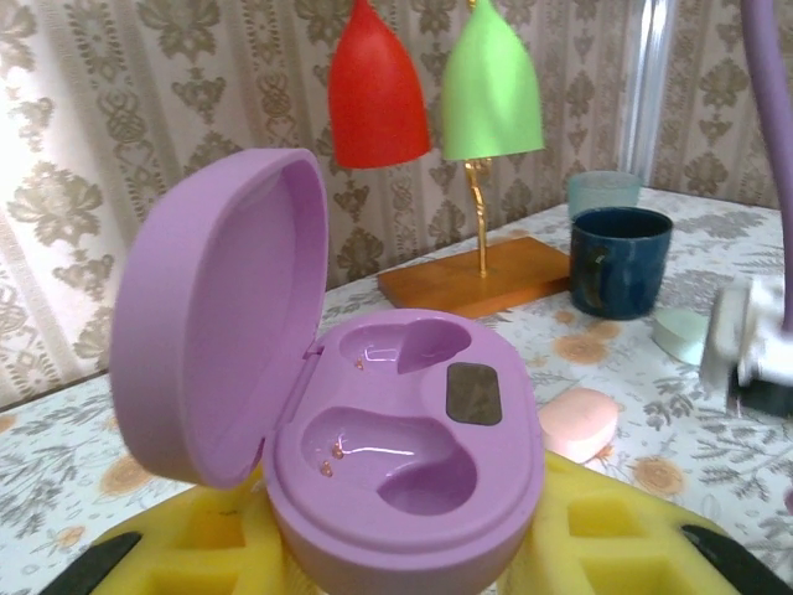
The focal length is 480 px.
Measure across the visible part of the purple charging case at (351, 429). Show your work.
True span ≈ 5.8 cm
Edges: (143, 228), (500, 572)
Span in pixels = √((500 − 143)² + (572 − 228)²) = 496 px
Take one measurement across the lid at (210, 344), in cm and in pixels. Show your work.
True span ≈ 4.3 cm
Edges: (185, 479), (248, 151)
Span in pixels = √((248 − 185)² + (479 − 151)²) = 334 px
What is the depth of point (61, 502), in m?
0.323
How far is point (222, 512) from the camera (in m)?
0.067
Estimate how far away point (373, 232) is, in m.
0.607
